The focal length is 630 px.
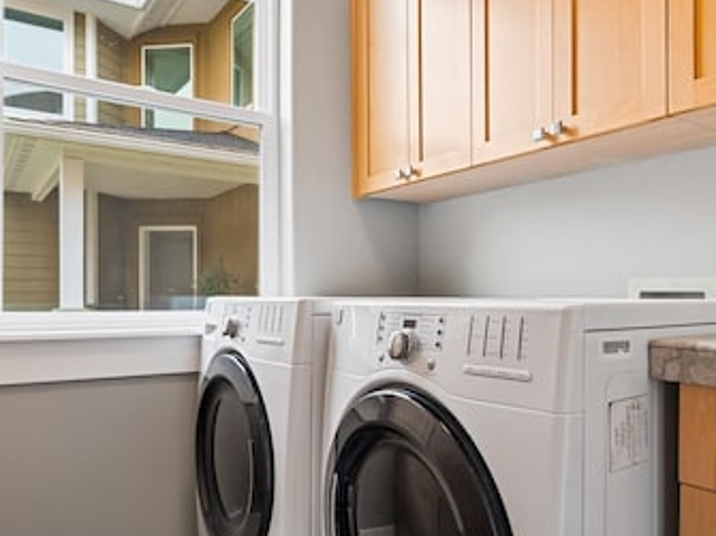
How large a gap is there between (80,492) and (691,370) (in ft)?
5.93

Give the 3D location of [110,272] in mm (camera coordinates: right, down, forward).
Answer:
(-792, 20, 2193)

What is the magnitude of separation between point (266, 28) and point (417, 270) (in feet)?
3.64

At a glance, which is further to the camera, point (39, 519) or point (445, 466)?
point (39, 519)

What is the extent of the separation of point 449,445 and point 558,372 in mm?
251

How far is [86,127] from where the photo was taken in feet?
7.21

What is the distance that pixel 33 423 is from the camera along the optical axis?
1961mm

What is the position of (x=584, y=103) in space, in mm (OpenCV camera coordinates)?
(559, -402, 1501)

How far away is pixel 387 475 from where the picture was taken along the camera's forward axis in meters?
1.31

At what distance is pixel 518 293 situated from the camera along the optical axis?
2.17 m

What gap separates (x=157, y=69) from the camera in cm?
232

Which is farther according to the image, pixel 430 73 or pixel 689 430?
pixel 430 73

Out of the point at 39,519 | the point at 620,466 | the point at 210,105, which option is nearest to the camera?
the point at 620,466

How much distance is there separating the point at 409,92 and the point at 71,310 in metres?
1.29

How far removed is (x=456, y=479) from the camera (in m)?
1.05

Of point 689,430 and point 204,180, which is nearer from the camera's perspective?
point 689,430

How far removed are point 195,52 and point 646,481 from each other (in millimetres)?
2089

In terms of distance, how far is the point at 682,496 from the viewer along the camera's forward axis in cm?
100

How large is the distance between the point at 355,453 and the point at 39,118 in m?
1.51

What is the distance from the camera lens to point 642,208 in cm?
175

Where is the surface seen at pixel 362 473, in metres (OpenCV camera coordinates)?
(0.01, 0.44, 1.34)

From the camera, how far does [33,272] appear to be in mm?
2076

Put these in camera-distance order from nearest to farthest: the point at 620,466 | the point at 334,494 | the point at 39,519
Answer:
1. the point at 620,466
2. the point at 334,494
3. the point at 39,519
